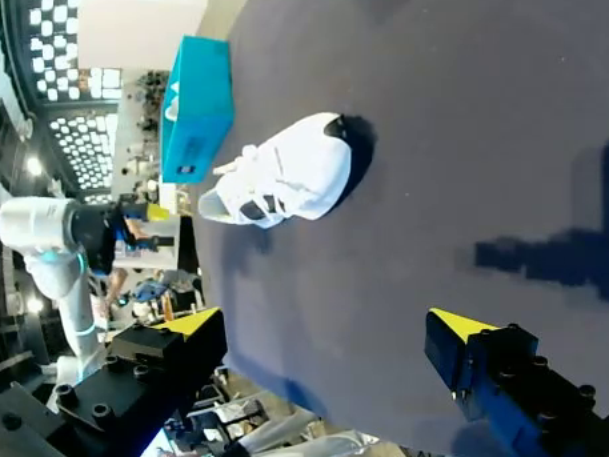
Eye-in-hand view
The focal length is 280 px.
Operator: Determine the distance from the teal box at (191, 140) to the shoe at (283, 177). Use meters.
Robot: 0.454 m
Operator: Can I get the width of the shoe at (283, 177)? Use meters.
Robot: 0.094 m
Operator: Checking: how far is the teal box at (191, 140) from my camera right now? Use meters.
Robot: 0.630 m
